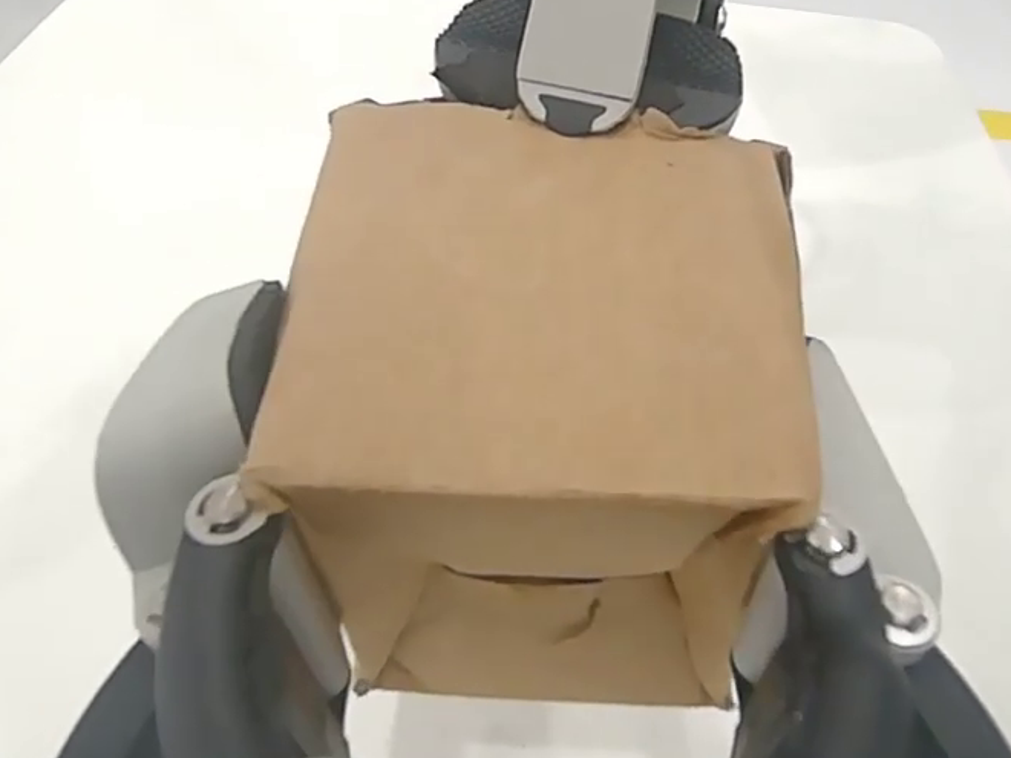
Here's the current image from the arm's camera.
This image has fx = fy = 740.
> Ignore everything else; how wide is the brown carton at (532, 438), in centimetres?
about 6.9cm
